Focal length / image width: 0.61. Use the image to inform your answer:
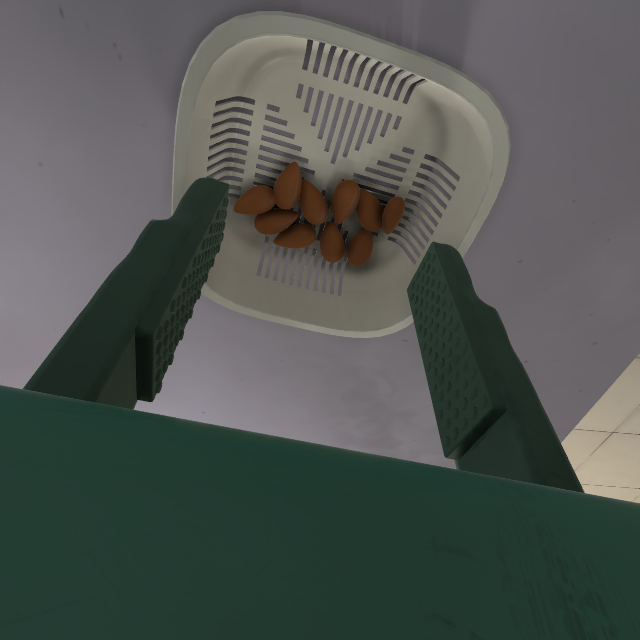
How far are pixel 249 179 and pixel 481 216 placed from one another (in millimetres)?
105

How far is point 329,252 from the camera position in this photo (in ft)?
0.668

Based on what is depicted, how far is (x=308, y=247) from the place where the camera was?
213 mm

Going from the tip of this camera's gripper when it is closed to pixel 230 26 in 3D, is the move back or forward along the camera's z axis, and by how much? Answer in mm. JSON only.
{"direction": "back", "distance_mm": 27}

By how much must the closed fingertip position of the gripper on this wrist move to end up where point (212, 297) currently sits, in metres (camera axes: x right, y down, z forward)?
(-0.051, 0.021, 0.038)

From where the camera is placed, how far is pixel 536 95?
16.4 centimetres

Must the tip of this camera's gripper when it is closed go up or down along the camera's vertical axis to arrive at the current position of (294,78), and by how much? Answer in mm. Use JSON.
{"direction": "up", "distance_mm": 66}

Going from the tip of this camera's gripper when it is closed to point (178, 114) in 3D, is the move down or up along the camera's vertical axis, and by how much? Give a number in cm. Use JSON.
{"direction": "up", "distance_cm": 3.7}

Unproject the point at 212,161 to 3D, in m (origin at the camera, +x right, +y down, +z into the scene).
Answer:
(-0.045, -0.067, 0.169)

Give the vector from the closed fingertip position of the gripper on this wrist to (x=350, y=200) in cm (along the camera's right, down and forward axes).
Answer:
(1.2, -2.4, 4.3)

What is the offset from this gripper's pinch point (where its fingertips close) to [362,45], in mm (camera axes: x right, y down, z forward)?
(10, -50, -25)

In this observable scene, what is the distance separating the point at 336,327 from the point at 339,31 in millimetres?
116

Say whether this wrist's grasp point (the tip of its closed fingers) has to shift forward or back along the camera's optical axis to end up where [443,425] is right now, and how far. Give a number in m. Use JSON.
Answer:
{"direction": "back", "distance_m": 0.043}

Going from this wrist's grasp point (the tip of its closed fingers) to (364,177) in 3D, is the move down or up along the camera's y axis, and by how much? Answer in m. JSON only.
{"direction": "up", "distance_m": 0.036}

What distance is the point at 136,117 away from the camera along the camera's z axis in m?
0.173

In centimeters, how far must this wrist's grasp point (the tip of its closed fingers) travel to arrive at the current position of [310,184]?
5.3

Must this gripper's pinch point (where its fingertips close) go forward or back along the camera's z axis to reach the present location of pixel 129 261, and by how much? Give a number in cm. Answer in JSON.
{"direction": "back", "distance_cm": 5.8}

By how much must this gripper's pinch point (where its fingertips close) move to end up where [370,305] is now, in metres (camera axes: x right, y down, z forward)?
(0.023, 0.024, 0.060)

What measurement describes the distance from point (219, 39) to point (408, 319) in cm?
12.9

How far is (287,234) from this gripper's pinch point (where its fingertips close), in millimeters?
61
